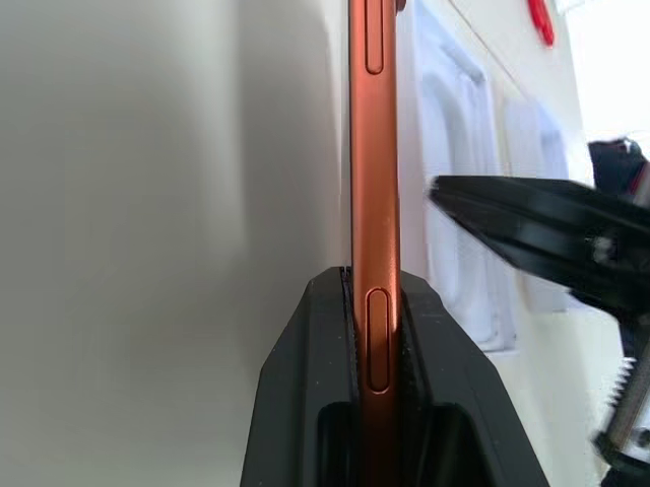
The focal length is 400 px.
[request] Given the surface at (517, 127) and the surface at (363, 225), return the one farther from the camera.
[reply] The surface at (517, 127).
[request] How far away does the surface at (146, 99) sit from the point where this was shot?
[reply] 10.8 cm.
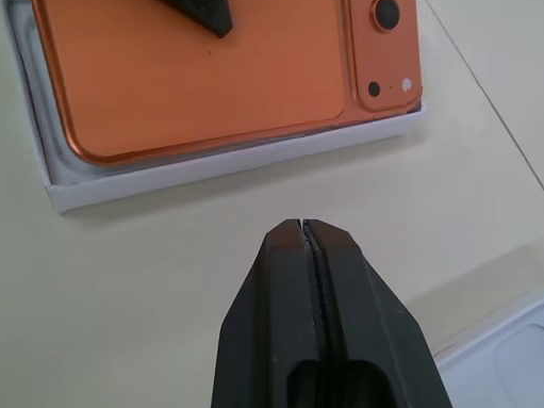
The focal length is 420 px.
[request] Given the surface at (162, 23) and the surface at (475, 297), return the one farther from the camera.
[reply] The surface at (475, 297).
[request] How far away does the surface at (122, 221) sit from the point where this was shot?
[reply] 16.9 cm.
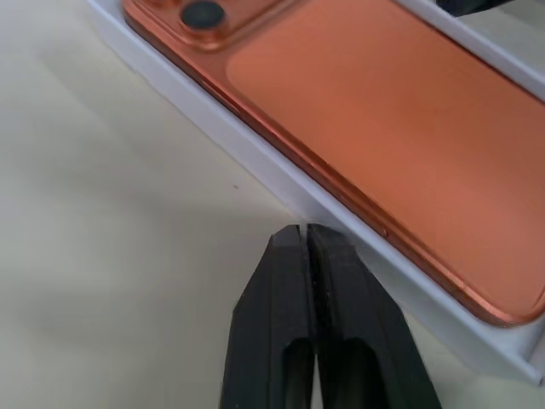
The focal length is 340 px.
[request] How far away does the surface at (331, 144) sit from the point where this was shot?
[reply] 9.6 cm.
